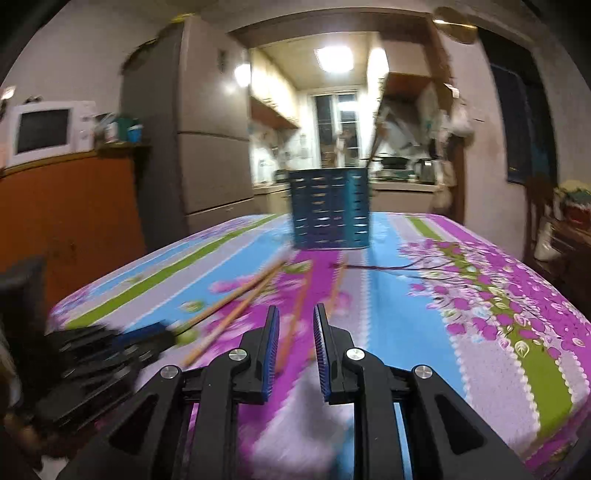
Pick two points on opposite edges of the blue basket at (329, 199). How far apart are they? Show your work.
True size: about 13.4 cm
Opposite edges: (292, 210), (368, 207)
Size in the image = sqrt((368 - 292)^2 + (210 - 207)^2) = 76 px
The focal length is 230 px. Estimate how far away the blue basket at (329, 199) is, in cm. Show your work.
Distance from the camera = focal length * true size / size in the image = 230 * 13.4 / 76 = 40.6 cm
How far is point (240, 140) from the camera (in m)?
1.139
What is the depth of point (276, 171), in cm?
318.3
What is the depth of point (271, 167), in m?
3.106
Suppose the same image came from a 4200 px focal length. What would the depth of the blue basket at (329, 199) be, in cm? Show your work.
Distance from the camera = focal length * true size / size in the image = 4200 * 13.4 / 76 = 740.5 cm
